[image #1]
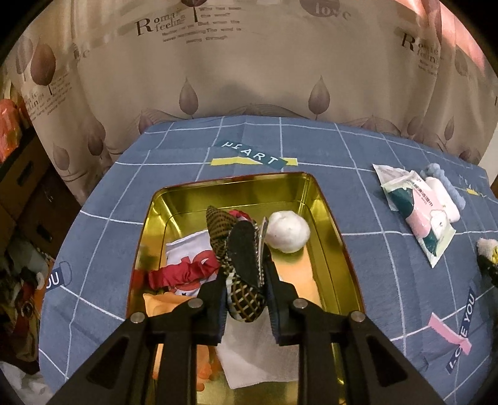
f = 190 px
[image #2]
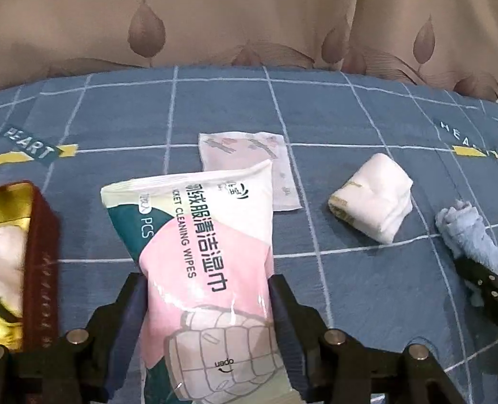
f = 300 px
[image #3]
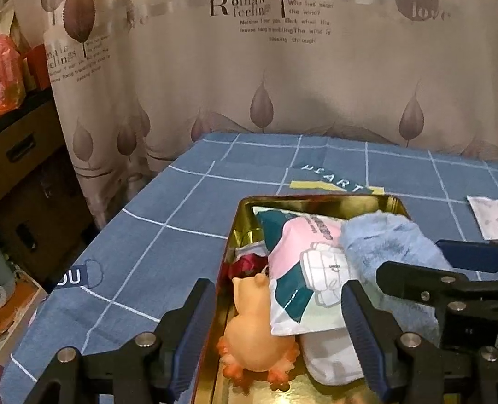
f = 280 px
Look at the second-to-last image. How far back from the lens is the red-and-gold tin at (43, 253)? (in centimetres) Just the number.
17.3
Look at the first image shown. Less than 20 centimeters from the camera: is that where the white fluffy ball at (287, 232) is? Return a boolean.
true
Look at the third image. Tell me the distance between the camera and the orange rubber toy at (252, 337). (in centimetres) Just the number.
17.4
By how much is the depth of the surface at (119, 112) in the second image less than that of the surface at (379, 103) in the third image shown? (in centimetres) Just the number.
13.8
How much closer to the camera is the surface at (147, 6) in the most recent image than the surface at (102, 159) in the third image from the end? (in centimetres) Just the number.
8.6
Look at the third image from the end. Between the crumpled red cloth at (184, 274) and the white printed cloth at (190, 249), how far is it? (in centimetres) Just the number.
3.3
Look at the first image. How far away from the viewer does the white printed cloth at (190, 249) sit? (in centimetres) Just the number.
17.8
